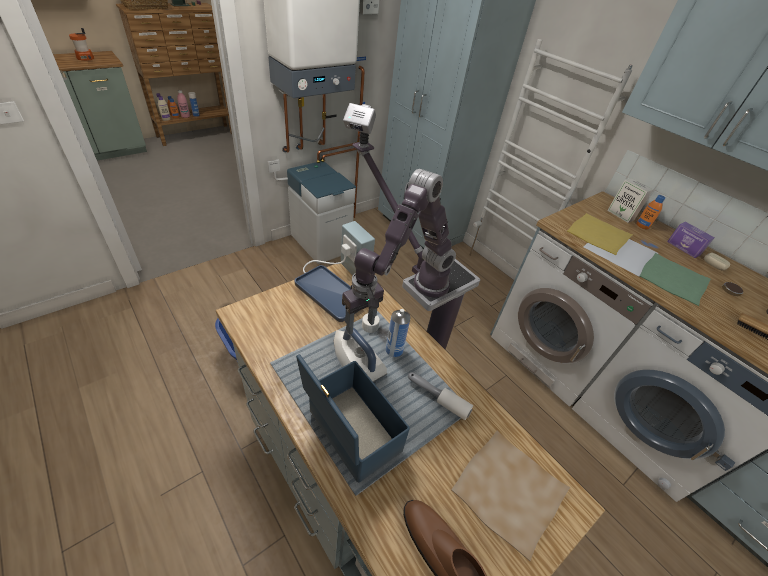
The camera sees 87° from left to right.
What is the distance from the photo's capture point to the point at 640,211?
7.065 ft

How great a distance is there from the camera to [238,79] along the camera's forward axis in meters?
2.226

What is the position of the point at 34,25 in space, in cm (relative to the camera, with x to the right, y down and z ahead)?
(-149.2, -112.1, 172.1)

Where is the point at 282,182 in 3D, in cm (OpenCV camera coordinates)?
(-71.1, -73.9, 282.2)

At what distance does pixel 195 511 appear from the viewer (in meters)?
1.715

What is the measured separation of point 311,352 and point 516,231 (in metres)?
2.017

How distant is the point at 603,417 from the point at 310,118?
248.5 cm

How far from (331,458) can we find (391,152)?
2375 millimetres

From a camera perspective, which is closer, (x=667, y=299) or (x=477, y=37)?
(x=667, y=299)

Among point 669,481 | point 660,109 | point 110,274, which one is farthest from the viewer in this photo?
point 110,274

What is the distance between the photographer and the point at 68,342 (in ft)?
7.368

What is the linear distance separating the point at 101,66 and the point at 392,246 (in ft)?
11.657

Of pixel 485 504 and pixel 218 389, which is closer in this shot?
pixel 485 504

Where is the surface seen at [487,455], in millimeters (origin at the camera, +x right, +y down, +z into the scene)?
(300, 486, 1168)

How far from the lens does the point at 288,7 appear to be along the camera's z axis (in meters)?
1.916

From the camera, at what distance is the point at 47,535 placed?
1601 millimetres

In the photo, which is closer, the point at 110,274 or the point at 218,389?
the point at 218,389

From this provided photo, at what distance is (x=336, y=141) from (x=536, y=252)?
64.55 inches

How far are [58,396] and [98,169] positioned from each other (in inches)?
47.32

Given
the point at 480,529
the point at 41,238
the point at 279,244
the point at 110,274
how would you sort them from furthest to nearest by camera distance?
the point at 279,244, the point at 110,274, the point at 41,238, the point at 480,529

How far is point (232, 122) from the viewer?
2396mm

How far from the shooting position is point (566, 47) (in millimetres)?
2164

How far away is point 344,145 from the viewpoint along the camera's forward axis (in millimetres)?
2897
